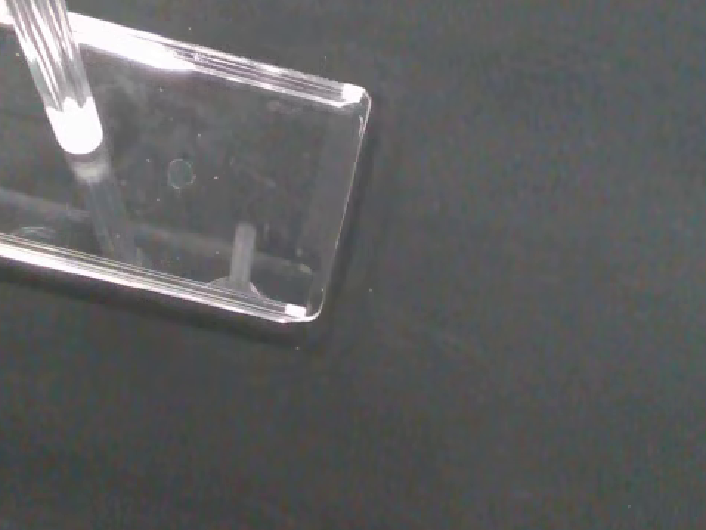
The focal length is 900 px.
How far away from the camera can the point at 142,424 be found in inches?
11.87

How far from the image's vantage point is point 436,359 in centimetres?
32.2

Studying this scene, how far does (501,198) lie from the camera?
347 millimetres

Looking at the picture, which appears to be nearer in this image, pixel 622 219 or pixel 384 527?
pixel 384 527

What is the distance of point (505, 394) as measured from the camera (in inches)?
12.62

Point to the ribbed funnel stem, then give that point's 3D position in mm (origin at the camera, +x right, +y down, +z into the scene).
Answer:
[48,52], at (-93, -65, 276)

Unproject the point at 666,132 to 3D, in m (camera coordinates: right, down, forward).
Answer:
(0.125, -0.053, 0.367)

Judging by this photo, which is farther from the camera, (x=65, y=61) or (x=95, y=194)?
(x=95, y=194)

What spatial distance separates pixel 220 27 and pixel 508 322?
161mm

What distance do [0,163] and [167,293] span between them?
0.257 feet

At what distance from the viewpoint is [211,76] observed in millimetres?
350

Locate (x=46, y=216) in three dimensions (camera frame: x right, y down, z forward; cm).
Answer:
(-11.0, -1.7, 32.2)

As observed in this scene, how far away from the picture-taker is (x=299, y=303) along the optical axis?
32.3 cm

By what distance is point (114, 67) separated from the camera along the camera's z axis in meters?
0.346

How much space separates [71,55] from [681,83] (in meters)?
0.240

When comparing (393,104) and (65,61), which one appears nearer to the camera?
(65,61)

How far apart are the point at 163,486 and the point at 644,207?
208 mm

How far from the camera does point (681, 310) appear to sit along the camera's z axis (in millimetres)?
340
